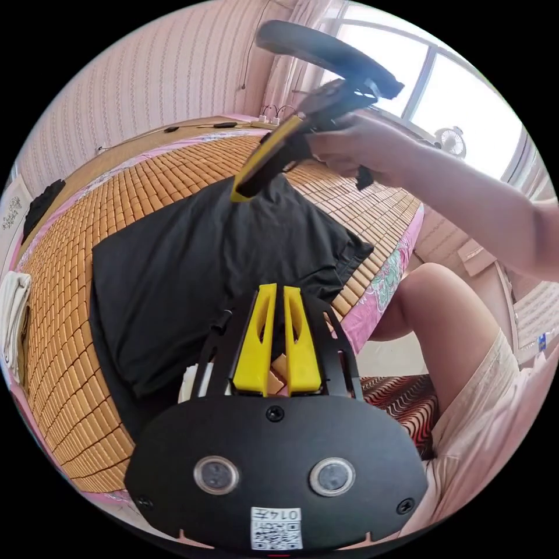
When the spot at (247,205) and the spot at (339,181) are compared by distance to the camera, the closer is the spot at (247,205).
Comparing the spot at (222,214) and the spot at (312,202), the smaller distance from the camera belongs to the spot at (222,214).
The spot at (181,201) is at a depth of 29.2 centimeters.
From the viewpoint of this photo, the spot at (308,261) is 26.0 centimeters away.
